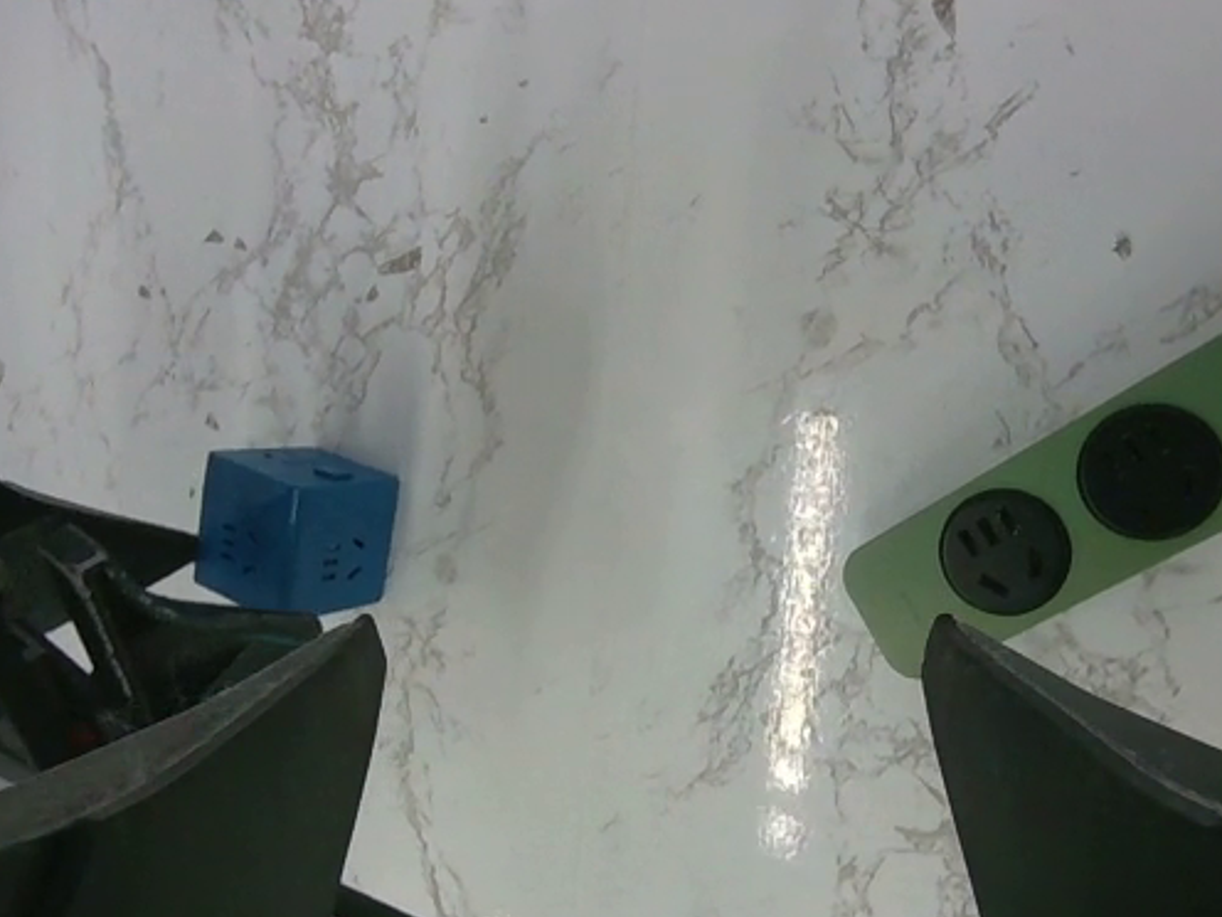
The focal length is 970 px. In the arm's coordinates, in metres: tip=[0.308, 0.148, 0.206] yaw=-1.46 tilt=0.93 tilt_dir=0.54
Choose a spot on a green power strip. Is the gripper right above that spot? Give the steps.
Green power strip: at (895, 578)
Where the gripper would land: (918, 557)
Error right in the image ≈ -0.007 m
Error up in the image ≈ -0.007 m
Image right, in the arm's axes = (cos(yaw), sin(yaw)) = (cos(-1.46), sin(-1.46)) = (0.111, -0.994)
Image up, in the arm's axes = (-sin(yaw), cos(yaw)) = (0.994, 0.111)
Move = error right × image right + error up × image up = -0.007 × (0.111, -0.994) + (-0.007) × (0.994, 0.111) = (-0.008, 0.006) m
Target = tip + move = (0.308, 0.148) + (-0.008, 0.006) = (0.300, 0.154) m
Length of the move = √((-0.008)² + 0.006²) = 0.010 m
Lined up (within 0.02 m)? 0.010 < 0.02, so yes
